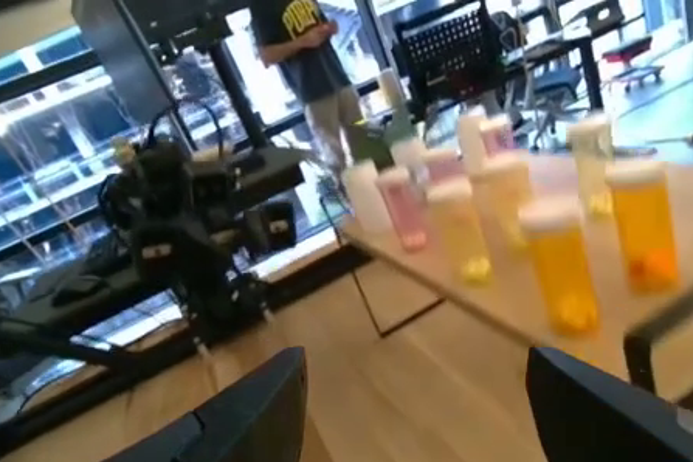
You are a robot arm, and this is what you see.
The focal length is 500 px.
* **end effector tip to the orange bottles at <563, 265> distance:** 13.2 cm.
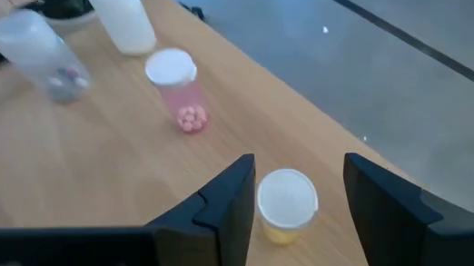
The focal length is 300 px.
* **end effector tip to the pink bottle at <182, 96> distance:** 10.1 cm.
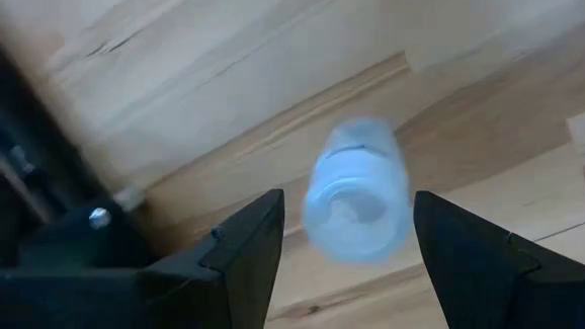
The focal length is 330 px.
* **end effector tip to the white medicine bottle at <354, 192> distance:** 1.1 cm.
